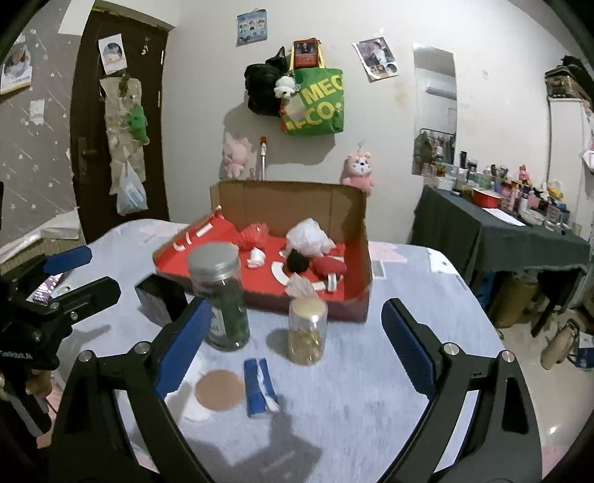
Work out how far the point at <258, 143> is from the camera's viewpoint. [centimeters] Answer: It's roughly 133.8 centimeters from the lens.
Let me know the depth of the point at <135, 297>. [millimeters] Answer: 325 millimeters, roughly.
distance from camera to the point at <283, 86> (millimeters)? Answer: Roughly 963 millimeters.
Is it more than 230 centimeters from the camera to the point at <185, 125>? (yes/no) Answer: no
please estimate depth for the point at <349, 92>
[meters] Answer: 1.110 meters from the camera.
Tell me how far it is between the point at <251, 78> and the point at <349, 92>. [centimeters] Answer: Somewhere around 56.0 centimeters.
